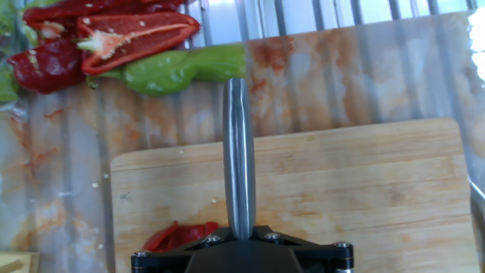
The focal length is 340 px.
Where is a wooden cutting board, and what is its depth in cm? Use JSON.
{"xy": [362, 185], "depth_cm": 32.6}
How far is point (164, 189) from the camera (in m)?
0.334
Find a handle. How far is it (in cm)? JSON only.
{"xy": [243, 177], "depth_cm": 15.8}
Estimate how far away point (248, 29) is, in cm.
37.0
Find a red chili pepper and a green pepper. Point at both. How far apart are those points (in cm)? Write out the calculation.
Red chili pepper: at (48, 72), depth ≈ 33.2 cm
Green pepper: at (159, 75), depth ≈ 33.8 cm
Difference across the image ≈ 10.6 cm
Depth difference = 33.8 − 33.2 = 0.6 cm
Total distance = √(difference across the image² + depth difference²) = √(10.6² + 0.6²) = 10.6 cm
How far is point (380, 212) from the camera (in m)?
0.322
